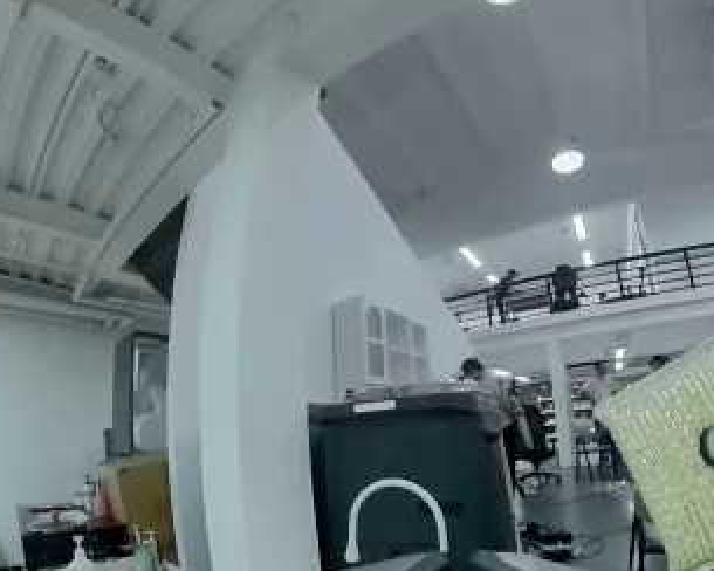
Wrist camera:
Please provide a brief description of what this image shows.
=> The image shows a tilted view of a large indoor workspace with white walls, a big dark bin, a textured yellowish object at the right edge, and several people in the background near and on an upper level.
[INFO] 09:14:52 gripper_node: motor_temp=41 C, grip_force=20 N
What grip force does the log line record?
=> 20 N
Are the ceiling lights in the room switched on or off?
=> The visible ceiling lights are switched on.
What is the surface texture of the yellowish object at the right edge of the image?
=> It has a ribbed, woven-looking texture with a slight sheen.
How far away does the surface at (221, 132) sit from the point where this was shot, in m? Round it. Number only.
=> 1.8
